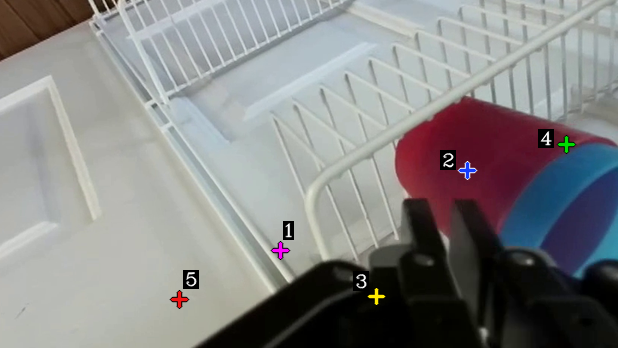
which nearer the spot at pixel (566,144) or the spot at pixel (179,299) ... The spot at pixel (566,144).
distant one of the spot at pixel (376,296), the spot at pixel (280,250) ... The spot at pixel (280,250).
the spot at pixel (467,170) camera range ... 0.213 meters.
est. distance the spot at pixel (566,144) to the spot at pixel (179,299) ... 0.237 meters.
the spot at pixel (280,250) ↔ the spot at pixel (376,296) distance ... 0.218 meters.
